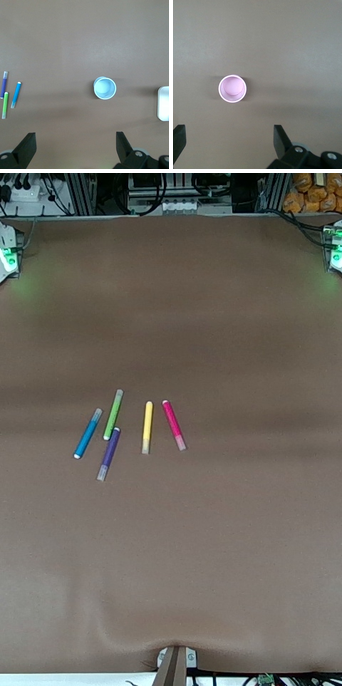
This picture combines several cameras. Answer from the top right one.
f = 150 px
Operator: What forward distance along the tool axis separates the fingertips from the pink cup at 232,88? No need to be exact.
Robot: 41 centimetres forward.
